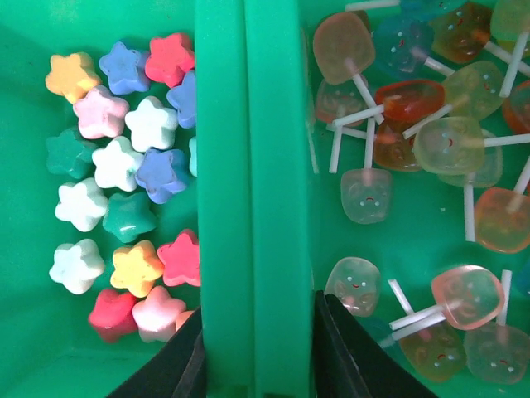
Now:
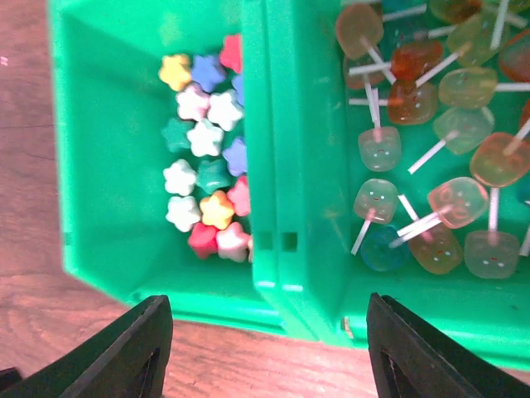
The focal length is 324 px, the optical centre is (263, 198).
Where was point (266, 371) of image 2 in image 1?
out of view
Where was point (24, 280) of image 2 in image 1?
out of view
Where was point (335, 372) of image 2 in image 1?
out of view
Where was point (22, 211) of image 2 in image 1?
out of view
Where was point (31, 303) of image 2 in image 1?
out of view
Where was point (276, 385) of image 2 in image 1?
out of view
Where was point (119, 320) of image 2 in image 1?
on the gripper
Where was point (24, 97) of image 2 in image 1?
out of view
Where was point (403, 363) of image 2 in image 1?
on the gripper
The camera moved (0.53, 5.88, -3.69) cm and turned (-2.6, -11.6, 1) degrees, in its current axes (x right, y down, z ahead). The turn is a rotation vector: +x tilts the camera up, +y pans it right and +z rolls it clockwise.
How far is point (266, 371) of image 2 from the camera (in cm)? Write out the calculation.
Same point in image 1: out of view, so can't triangulate
Estimated depth ~ 20.5 cm
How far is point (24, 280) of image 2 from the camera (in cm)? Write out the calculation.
Same point in image 1: out of view, so can't triangulate
Estimated depth ~ 32.0 cm
